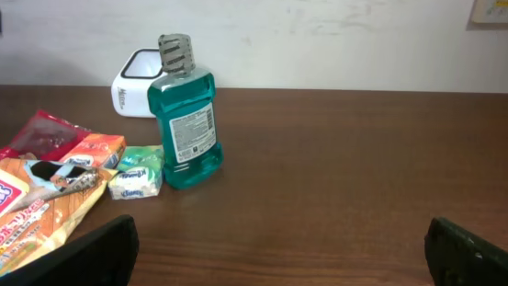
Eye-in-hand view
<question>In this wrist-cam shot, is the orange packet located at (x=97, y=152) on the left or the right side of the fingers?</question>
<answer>The answer is left.</answer>
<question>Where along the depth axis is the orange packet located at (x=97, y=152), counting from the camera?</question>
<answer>Roughly 378mm.</answer>
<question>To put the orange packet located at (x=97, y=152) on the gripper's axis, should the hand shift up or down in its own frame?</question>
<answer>It's down.</answer>
